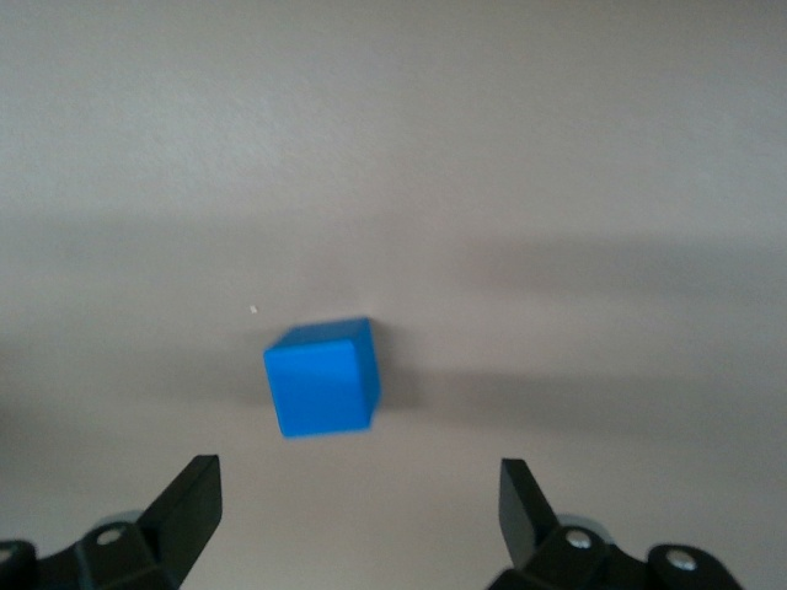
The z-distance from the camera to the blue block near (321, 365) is 9 inches.
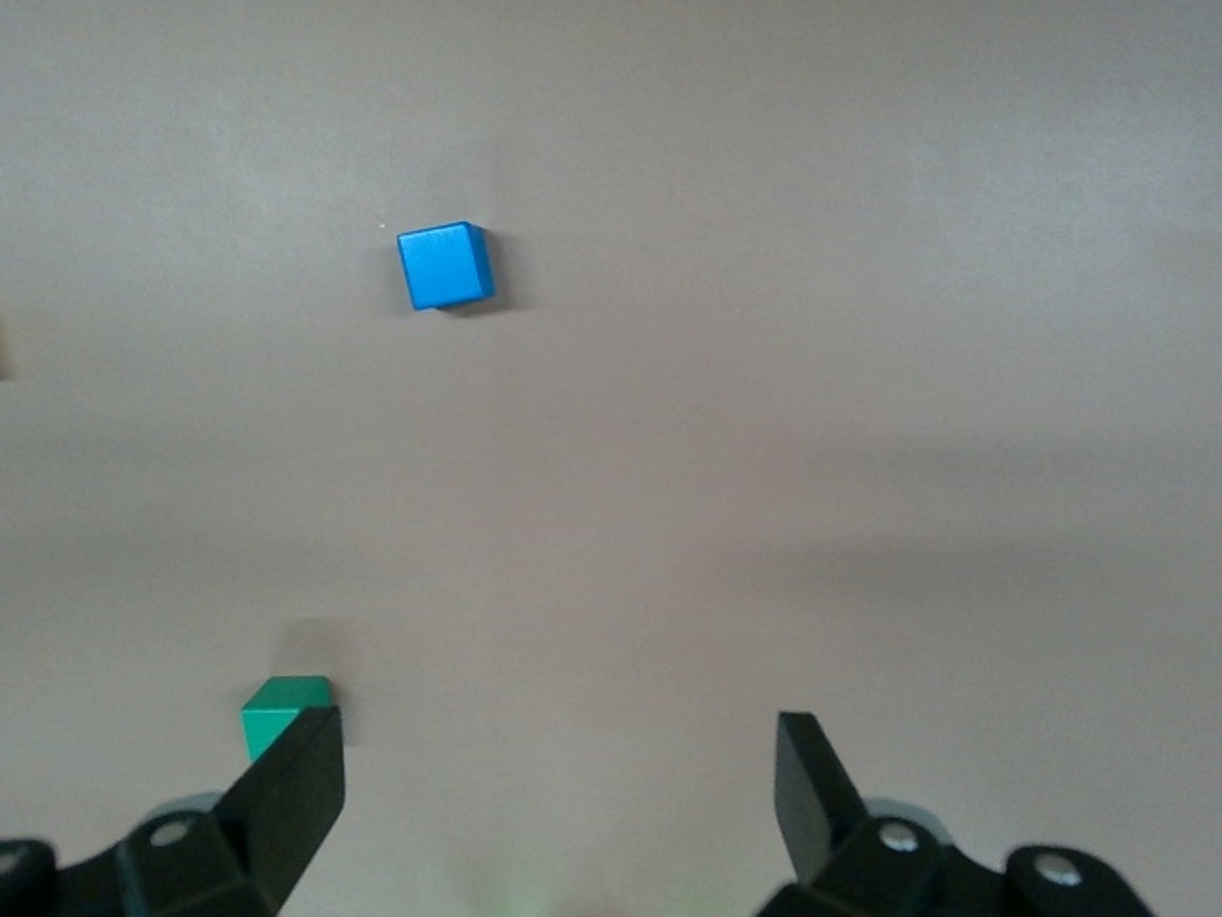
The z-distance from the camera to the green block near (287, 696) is 23 inches.
